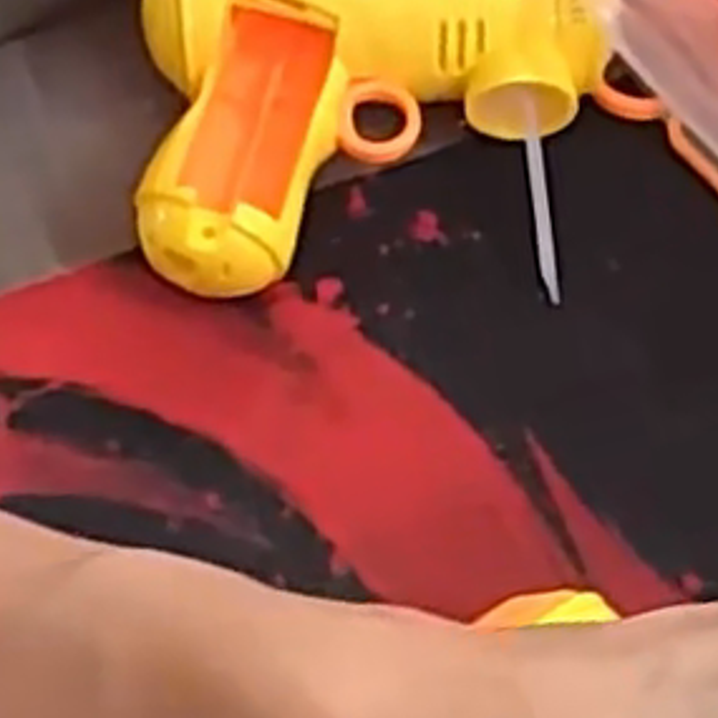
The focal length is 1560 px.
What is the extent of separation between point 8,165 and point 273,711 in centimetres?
26.9

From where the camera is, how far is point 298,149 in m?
0.439

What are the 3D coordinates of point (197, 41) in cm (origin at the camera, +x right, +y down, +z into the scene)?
(-4.5, -8.8, 43.8)

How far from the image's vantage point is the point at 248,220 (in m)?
0.414

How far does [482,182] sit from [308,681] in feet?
0.810

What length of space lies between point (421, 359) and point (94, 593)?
0.185 m

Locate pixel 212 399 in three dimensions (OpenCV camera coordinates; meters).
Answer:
(-0.038, 0.010, 0.423)

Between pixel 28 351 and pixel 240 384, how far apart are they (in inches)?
2.24

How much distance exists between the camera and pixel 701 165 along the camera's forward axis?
1.521 feet

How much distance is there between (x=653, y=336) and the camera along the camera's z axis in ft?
1.418

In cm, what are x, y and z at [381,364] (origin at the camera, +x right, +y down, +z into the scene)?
(0.6, 0.1, 43.1)

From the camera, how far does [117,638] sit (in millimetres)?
256

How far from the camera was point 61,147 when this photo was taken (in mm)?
469

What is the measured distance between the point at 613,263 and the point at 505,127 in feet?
0.169

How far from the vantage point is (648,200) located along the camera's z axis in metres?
0.460

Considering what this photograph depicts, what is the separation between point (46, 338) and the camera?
43.3 centimetres

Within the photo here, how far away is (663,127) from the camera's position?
468 mm
